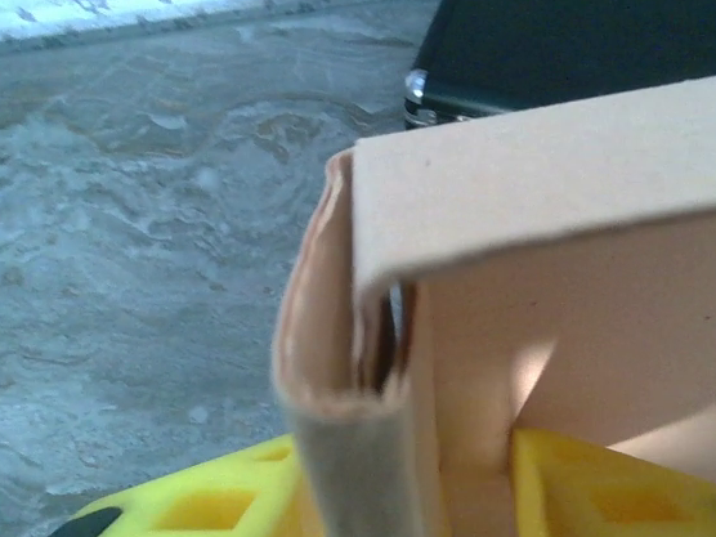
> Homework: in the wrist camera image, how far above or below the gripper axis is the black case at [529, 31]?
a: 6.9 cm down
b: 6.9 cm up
b
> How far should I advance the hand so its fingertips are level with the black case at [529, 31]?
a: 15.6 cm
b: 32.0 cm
b
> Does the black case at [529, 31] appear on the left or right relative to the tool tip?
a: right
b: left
a
